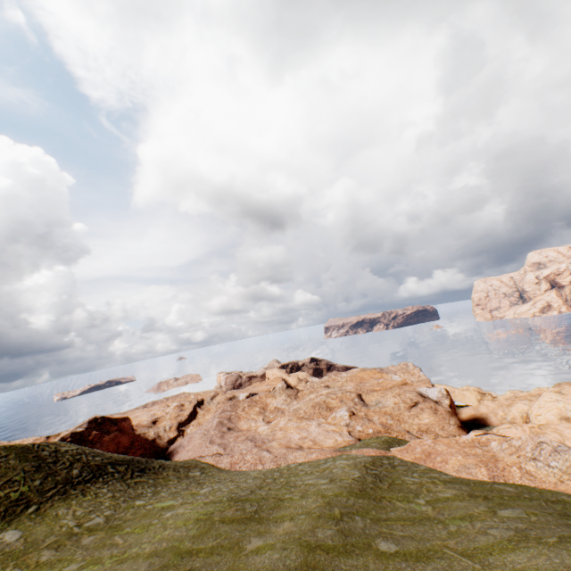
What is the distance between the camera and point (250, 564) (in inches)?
447

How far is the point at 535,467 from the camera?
1903 cm

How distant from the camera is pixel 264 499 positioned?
18.7 metres

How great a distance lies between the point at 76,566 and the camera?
1383 centimetres

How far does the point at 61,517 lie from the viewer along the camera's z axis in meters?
18.2

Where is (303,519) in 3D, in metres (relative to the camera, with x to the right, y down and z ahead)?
(0.94, 12.00, 14.62)

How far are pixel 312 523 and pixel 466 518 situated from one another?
7.27m

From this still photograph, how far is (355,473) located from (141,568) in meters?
15.1

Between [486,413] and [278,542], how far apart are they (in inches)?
1749

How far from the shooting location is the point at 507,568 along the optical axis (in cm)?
951

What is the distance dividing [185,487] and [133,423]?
43.7m

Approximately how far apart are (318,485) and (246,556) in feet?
30.2

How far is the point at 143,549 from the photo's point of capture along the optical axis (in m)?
14.2

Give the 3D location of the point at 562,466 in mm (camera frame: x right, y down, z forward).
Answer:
(17663, 11519, 18203)

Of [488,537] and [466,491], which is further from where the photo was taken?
[466,491]

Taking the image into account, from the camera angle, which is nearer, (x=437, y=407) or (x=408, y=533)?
(x=408, y=533)

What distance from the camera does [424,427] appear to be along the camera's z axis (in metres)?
36.6

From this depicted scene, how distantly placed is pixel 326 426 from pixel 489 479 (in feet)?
70.0

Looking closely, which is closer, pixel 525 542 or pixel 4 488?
pixel 525 542

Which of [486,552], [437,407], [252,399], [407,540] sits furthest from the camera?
[252,399]

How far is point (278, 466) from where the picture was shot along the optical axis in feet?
94.9

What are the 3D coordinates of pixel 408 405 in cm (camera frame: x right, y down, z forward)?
(1744, 1706, 4059)

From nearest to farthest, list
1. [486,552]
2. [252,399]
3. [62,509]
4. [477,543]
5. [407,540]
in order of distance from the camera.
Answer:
[486,552], [477,543], [407,540], [62,509], [252,399]
